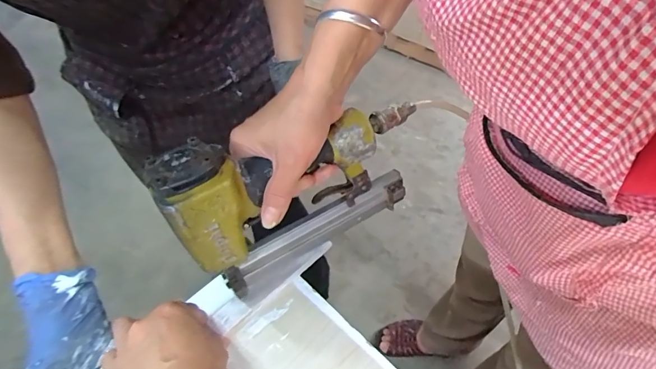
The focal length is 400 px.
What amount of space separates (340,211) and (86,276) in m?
0.252

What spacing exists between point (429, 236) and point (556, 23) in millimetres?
1293

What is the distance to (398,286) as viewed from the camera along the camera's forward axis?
118.4 centimetres

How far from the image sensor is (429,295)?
3.773 feet

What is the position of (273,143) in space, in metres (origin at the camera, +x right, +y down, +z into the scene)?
(-0.043, -0.033, 0.319)

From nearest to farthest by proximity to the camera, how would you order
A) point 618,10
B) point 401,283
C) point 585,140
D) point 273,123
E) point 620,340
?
point 618,10 → point 585,140 → point 273,123 → point 620,340 → point 401,283

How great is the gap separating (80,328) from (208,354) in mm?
146

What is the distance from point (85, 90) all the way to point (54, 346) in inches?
14.80

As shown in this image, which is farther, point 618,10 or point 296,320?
point 296,320

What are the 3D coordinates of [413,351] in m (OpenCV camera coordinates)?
(0.220, 0.430, 1.026)

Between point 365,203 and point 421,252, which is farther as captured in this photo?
point 421,252

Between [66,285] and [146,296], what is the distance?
900 mm

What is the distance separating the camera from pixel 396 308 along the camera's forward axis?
3.729 ft

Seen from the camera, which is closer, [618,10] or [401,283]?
[618,10]

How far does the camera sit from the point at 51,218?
0.380 meters

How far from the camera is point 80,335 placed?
1.192 ft

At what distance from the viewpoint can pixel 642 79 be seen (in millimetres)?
112

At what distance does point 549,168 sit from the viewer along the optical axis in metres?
0.317

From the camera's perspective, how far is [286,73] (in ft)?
1.675

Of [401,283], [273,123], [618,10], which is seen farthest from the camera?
[401,283]

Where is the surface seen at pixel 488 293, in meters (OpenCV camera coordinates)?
(0.302, 0.206, 0.753)

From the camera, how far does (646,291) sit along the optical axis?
310 millimetres

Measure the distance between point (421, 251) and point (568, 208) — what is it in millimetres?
1041
